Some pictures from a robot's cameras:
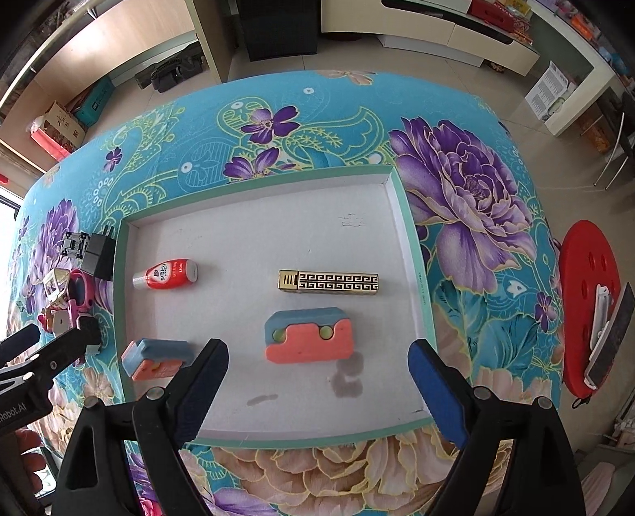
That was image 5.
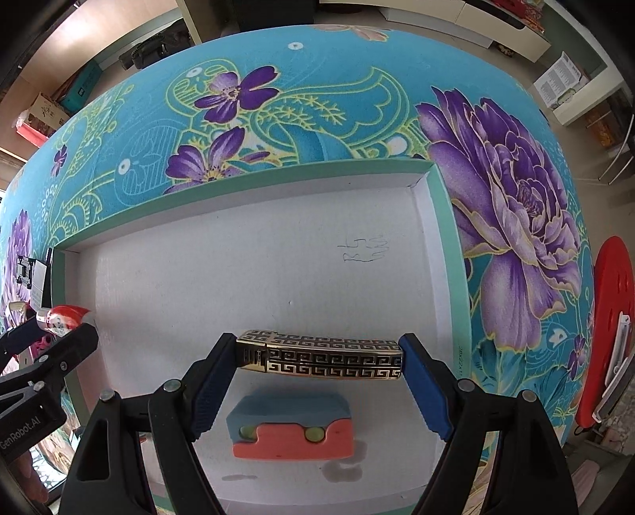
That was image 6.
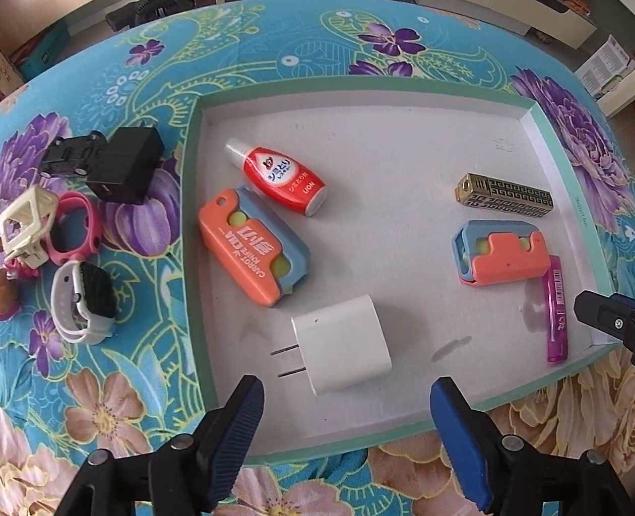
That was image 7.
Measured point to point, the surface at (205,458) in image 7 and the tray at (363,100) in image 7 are 24 cm apart.
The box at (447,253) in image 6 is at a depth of 12 cm.
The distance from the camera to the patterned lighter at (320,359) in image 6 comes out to 10 cm.
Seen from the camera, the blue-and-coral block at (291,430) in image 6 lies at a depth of 11 cm.
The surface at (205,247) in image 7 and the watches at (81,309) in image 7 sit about 9 cm from each other.
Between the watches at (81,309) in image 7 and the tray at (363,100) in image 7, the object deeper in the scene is the tray.
